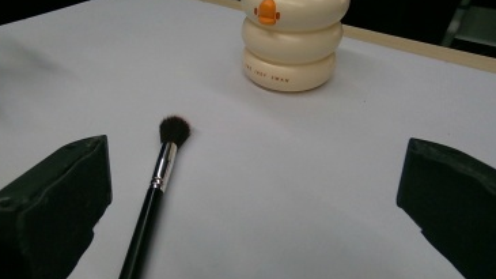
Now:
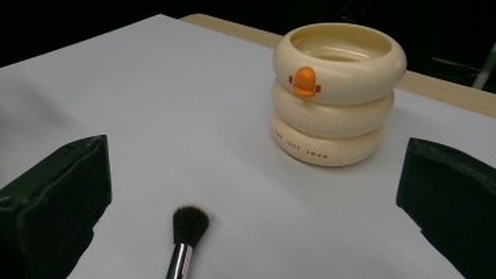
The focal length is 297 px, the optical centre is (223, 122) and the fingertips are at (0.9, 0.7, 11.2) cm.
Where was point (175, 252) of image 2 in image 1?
[162, 148]
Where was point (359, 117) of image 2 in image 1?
[314, 43]
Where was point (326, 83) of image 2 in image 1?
[284, 11]
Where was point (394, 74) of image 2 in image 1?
[340, 6]
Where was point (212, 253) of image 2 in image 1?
[194, 155]
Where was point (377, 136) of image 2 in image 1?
[330, 64]
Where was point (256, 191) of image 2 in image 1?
[230, 111]
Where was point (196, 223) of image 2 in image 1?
[179, 129]
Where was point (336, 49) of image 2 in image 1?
out of view
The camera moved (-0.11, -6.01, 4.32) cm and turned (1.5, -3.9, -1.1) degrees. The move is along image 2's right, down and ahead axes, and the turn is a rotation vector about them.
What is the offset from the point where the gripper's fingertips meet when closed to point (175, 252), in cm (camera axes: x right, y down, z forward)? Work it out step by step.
Match in image 1: (162, 148)
Lens distortion: small
Without the rotation = (162, 148) rotated by (-1.5, 3.9, 1.1) degrees = (182, 155)
Shift in y = 155 − 252 = -97 px
Pixels from centre = 155 − 122 = 33 px
Depth = (focal length × move down − pixels from centre × move ahead) ÷ shift = (297 × (-6.01) − 33 × 4.32) ÷ (-97) = (-1784.97 − 142.56) ÷ (-97) = -1927.53 ÷ (-97) = 19.9 cm
Right of the camera = (x − centre x) × depth ÷ focal length = (175 − 223) × 19.9 ÷ 297 = -3.2 cm
Down from the camera = (y − centre y) × depth ÷ focal length = (252 − 122) × 19.9 ÷ 297 = 8.7 cm
Offset = (right, down, depth) − fingertips = (-3.2, 8.7, 19.9) − (0.9, 0.7, 11.2) = (-4.1, 8.0, 8.7) cm
Is that point where the fingertips would close? no
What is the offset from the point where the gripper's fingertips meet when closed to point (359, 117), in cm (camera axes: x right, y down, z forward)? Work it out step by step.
Match in image 1: (314, 43)
Lens distortion: small
Without the rotation = (314, 43) rotated by (-1.5, 3.9, 1.1) degrees = (337, 51)
Shift in y = 51 − 117 = -66 px
Pixels from centre = 51 − 122 = -71 px
Depth = (focal length × move down − pixels from centre × move ahead) ÷ shift = (297 × (-6.01) − (-71) × 4.32) ÷ (-66) = (-1784.97 − (-306.72)) ÷ (-66) = -1478.25 ÷ (-66) = 22.4 cm
Right of the camera = (x − centre x) × depth ÷ focal length = (359 − 223) × 22.4 ÷ 297 = 10.3 cm
Down from the camera = (y − centre y) × depth ÷ focal length = (117 − 122) × 22.4 ÷ 297 = -0.4 cm
Offset = (right, down, depth) − fingertips = (10.3, -0.4, 22.4) − (0.9, 0.7, 11.2) = (9.4, -1.1, 11.2) cm
Is that point where the fingertips would close? no
